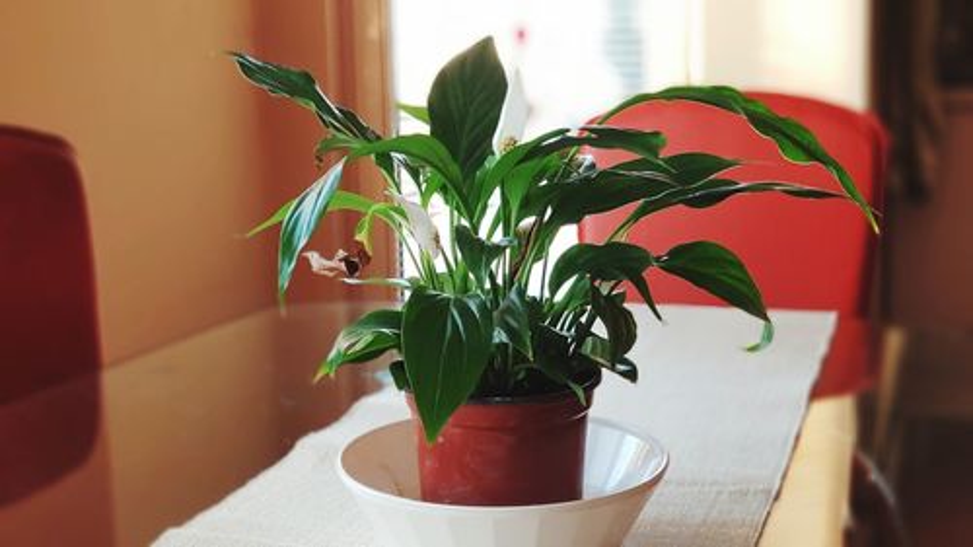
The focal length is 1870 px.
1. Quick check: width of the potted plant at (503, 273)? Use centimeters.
Around 36.8 cm, I'd say.
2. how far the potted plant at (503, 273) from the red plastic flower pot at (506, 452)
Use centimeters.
Roughly 12.1 cm in a straight line.
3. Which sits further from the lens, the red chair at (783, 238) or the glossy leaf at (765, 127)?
The red chair is the more distant one.
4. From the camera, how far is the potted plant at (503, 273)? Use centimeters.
126.4 cm, roughly.
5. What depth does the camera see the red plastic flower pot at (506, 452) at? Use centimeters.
The camera is 126.4 cm from the red plastic flower pot at (506, 452).
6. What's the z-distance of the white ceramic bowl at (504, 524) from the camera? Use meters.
I'd estimate 1.250 m.
